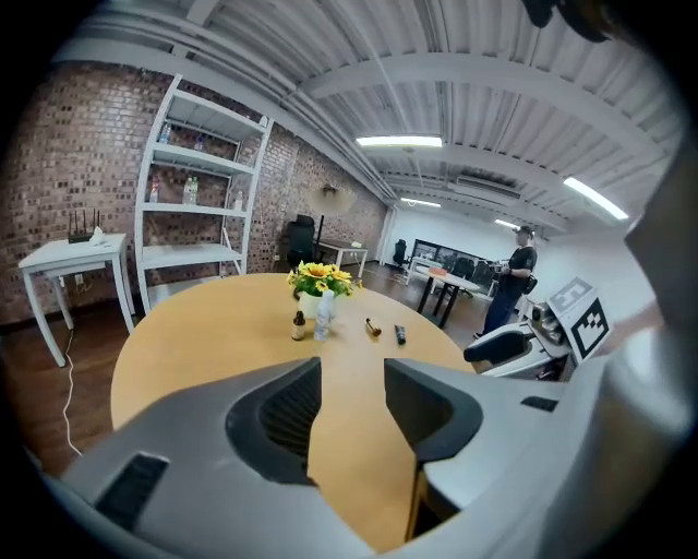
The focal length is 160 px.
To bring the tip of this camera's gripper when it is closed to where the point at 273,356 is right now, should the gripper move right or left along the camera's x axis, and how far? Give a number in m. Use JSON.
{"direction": "left", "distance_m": 0.187}

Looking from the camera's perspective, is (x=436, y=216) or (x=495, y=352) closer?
(x=495, y=352)

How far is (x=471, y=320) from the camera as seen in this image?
9.289ft

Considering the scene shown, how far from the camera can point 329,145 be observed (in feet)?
8.801

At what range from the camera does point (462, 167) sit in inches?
107.29

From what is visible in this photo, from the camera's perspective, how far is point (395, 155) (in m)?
2.781

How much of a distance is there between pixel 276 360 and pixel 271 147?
2666mm

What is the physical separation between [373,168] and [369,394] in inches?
161.07

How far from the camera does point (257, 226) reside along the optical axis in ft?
7.029

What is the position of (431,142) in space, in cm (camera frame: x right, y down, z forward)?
(96.4, -161.3, 159.0)

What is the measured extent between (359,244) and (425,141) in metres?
2.292

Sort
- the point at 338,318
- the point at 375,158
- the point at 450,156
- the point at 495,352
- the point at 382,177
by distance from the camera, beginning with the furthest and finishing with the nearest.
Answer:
1. the point at 382,177
2. the point at 375,158
3. the point at 450,156
4. the point at 338,318
5. the point at 495,352

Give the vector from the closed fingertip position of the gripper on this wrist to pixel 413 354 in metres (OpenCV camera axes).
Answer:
(0.175, 0.188, 0.338)

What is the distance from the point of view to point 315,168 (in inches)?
105.04

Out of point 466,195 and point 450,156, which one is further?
point 466,195

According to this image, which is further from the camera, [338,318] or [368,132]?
[368,132]

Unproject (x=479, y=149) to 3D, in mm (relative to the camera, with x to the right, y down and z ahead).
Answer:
(2116, -2089, 1940)

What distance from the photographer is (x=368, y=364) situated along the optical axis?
0.380 metres

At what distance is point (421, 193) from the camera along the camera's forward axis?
5.072 metres

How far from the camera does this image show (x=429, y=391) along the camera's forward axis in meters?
0.064

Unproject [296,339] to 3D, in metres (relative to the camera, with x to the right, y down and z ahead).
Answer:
(-0.149, 0.172, 0.402)

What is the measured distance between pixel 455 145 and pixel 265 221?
334.4 cm

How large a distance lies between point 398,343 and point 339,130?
2.966m

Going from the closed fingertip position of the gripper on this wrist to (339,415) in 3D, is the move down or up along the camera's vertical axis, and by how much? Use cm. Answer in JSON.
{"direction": "down", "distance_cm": 19.6}

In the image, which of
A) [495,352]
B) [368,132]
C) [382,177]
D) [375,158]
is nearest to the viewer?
[495,352]

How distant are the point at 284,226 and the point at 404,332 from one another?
2.599 m

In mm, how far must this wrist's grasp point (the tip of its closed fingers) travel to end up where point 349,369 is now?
294
